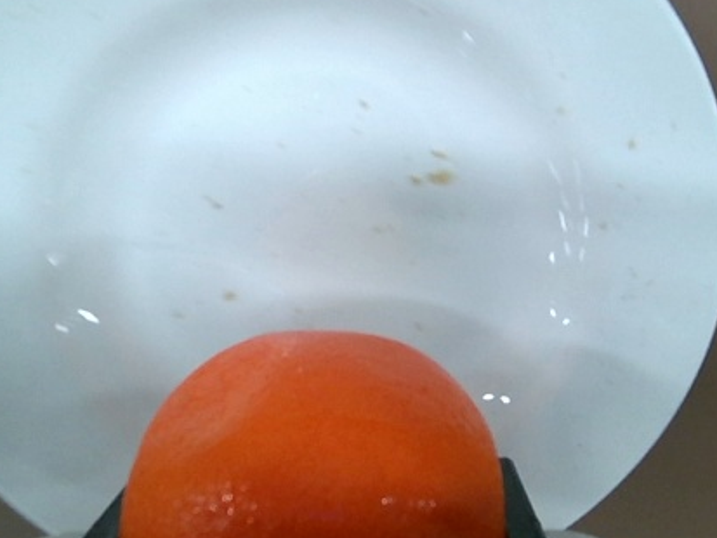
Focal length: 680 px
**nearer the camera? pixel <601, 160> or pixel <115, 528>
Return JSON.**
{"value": "pixel <115, 528>"}

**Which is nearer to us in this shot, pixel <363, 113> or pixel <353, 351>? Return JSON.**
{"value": "pixel <353, 351>"}

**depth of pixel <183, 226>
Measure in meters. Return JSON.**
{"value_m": 0.199}

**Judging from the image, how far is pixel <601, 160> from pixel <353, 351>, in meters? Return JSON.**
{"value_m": 0.092}

